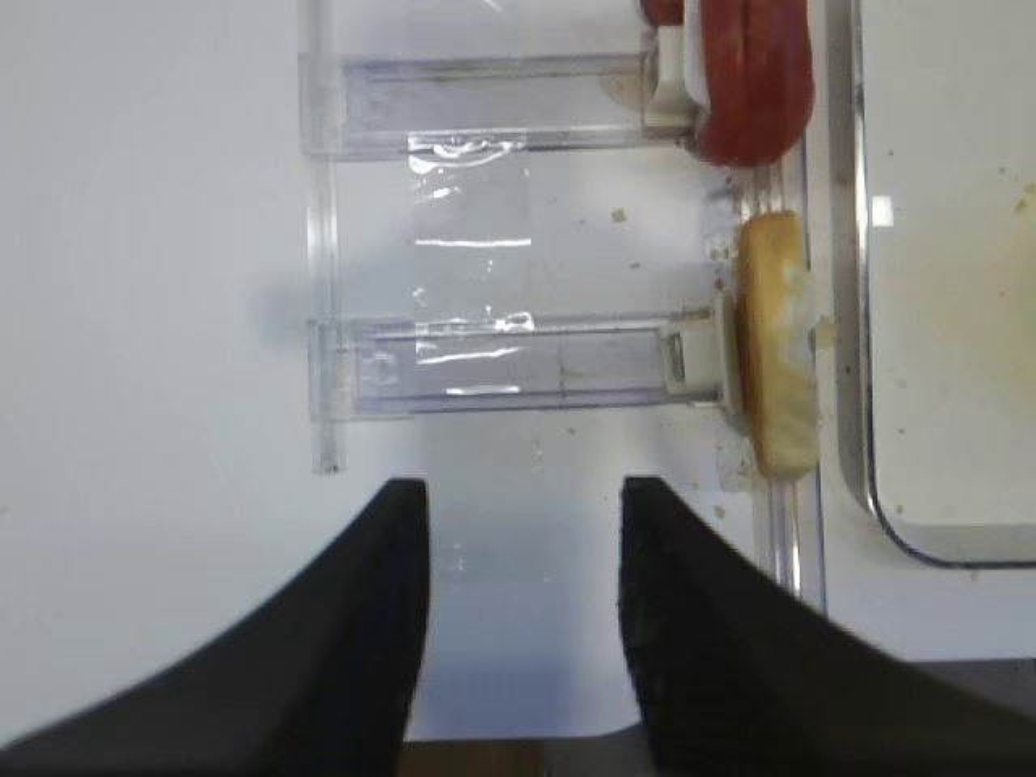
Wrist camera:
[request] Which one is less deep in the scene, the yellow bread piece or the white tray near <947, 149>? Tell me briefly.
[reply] Should be the yellow bread piece.
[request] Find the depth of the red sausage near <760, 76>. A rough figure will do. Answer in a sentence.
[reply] It's 242mm away.
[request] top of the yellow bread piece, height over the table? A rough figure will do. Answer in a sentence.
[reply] It reaches 88mm.
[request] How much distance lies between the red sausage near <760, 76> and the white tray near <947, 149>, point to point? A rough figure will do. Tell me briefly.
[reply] Roughly 103mm in a straight line.
